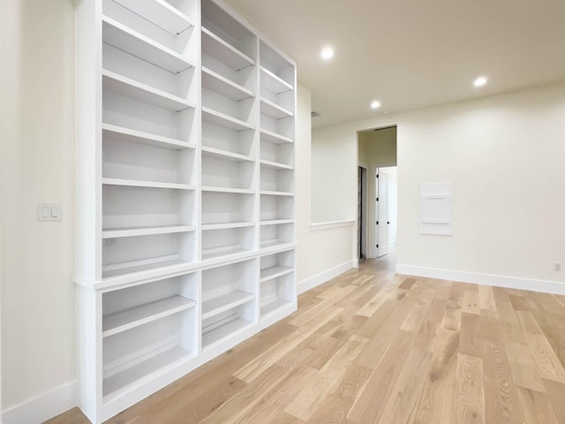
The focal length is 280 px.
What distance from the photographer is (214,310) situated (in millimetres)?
2316

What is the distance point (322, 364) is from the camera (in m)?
2.19

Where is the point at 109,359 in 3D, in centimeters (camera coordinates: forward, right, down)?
(190, -119, 101)

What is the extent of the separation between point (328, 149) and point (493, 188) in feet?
9.56

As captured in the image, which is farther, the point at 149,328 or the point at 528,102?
the point at 528,102

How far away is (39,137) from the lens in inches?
63.5

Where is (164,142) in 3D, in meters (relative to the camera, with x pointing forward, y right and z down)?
(1.96, -0.84, -0.49)

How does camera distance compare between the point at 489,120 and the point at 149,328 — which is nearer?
the point at 149,328

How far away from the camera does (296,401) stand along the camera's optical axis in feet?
5.84

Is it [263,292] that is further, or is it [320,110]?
[320,110]

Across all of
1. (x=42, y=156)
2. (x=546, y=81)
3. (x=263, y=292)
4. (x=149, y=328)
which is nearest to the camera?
(x=42, y=156)

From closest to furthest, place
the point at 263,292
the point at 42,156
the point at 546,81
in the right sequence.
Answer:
the point at 42,156
the point at 263,292
the point at 546,81

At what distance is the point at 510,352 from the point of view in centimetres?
236

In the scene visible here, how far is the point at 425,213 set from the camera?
15.9 ft

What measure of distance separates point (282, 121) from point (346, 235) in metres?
2.73

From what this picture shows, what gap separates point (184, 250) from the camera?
2.23 m

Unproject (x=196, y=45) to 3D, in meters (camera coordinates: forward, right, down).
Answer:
(2.11, -0.66, -1.27)

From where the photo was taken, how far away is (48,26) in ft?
5.42

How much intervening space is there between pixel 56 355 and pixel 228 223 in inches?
55.5

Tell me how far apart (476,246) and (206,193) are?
14.2 feet

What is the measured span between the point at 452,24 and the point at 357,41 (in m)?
0.87

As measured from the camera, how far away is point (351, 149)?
5.53 meters

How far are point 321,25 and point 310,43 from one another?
31cm
